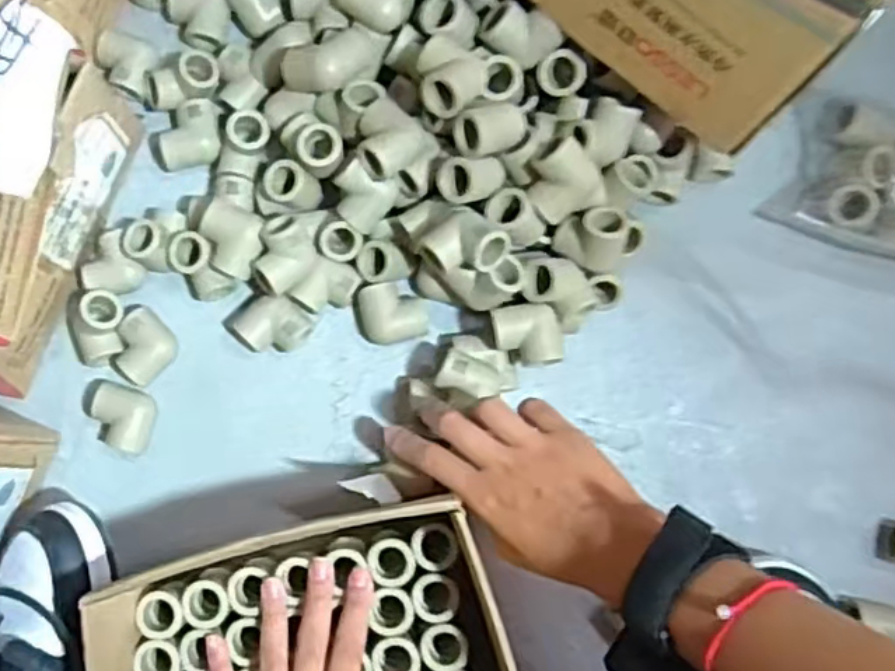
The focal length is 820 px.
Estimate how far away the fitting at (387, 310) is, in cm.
56.2
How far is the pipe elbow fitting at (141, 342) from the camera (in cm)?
56.2
